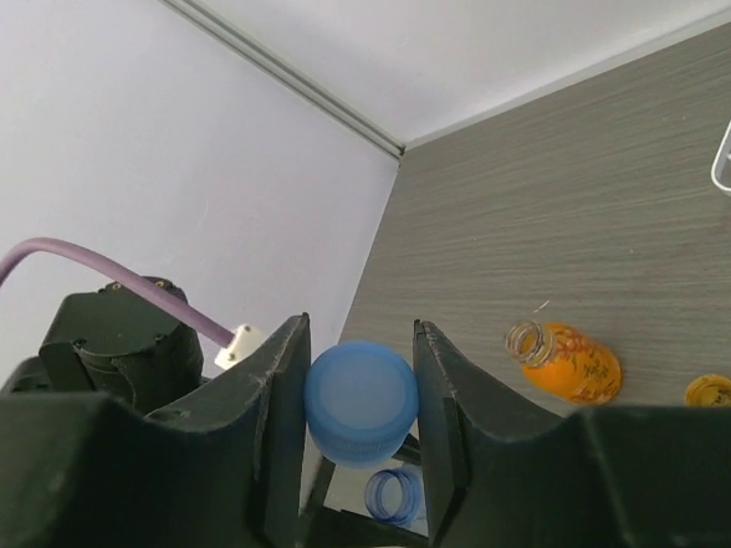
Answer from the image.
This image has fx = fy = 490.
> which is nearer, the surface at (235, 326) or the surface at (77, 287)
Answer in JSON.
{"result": "surface at (77, 287)"}
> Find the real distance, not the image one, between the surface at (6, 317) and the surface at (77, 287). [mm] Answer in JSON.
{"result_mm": 96}
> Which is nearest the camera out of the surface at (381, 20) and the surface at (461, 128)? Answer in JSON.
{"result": "surface at (381, 20)"}
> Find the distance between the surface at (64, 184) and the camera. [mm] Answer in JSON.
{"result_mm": 734}
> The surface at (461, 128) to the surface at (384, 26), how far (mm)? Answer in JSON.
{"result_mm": 218}
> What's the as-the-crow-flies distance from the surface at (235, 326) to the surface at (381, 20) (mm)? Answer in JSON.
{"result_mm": 555}
